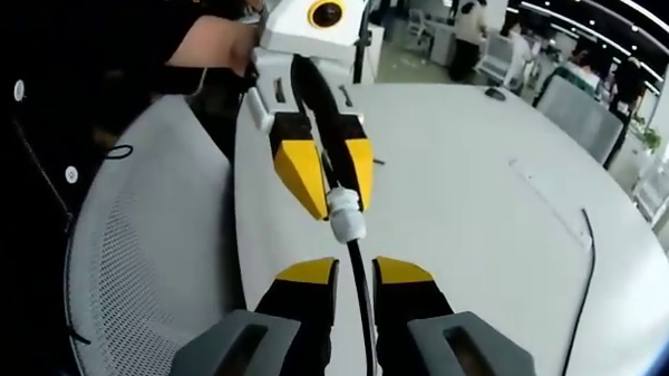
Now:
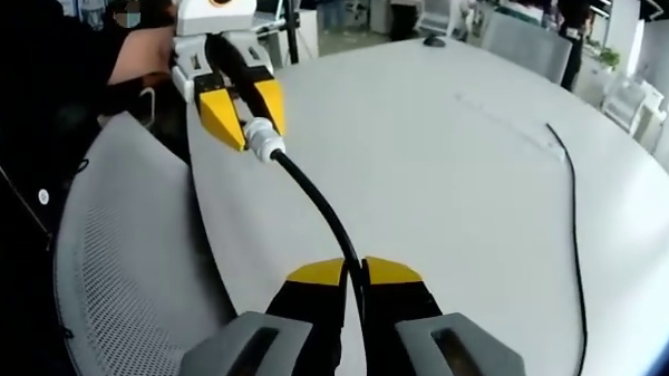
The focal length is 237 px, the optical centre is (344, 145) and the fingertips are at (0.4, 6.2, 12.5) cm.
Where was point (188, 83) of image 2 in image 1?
[268, 117]
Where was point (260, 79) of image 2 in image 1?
[352, 136]
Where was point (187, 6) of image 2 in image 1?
[280, 16]
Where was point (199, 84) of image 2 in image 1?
[280, 122]
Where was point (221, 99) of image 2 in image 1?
[306, 153]
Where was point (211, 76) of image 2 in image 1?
[296, 115]
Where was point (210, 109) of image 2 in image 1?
[290, 162]
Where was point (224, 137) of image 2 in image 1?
[302, 198]
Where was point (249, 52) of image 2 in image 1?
[341, 93]
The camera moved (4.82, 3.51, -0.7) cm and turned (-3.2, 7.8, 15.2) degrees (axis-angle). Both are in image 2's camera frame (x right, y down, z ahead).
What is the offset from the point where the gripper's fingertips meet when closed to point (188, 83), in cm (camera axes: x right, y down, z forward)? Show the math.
Same point in image 1: (268, 117)
Lens distortion: too large to triangulate
Estimated depth ≈ 14.8 cm
Right of the camera ≈ -11.8 cm
Down from the camera ≈ -4.7 cm
From the fingertips = (right, down, depth) − fingertips = (-11.8, -4.7, 14.8) − (0.4, 6.2, 12.5) = (-12.2, -10.9, 2.3) cm
Would the fingertips close on that exact spot? no
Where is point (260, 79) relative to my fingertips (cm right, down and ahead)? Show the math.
Same point in image 1: (352, 136)
Lens distortion: too large to triangulate
Estimated depth ≈ 17.8 cm
Right of the camera ≈ -6.8 cm
Down from the camera ≈ -5.3 cm
From the fingertips = (right, down, depth) − fingertips = (-6.8, -5.3, 17.8) − (0.4, 6.2, 12.5) = (-7.2, -11.5, 5.3) cm
Would the fingertips close on that exact spot? no
